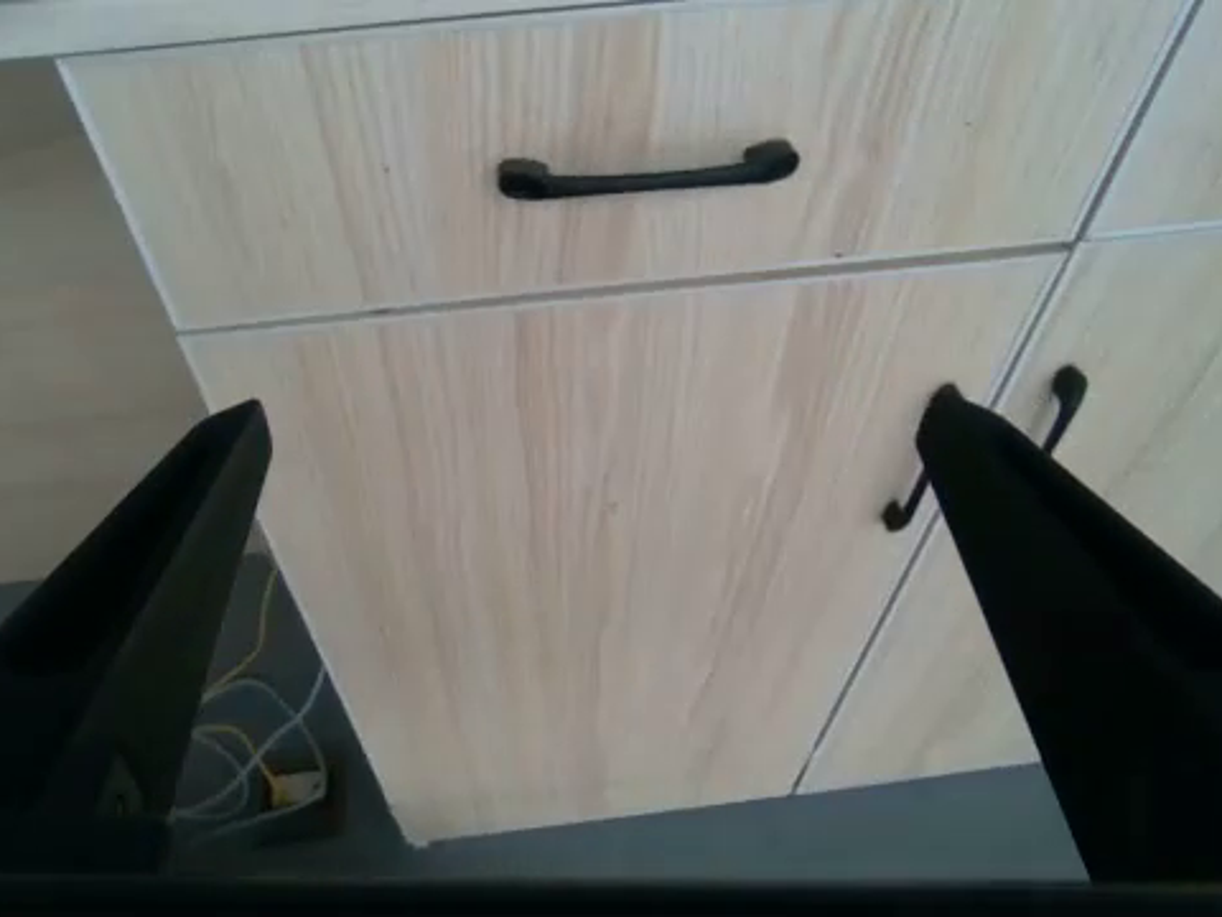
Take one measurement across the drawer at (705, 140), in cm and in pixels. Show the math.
Real size ≈ 45.3 cm
Opposite edges: (119, 195), (1131, 101)
Size in the image = √((1131 − 119)² + (195 − 101)²) = 1016 px
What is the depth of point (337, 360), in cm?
43.5
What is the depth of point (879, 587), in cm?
73.8
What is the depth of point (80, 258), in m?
0.923
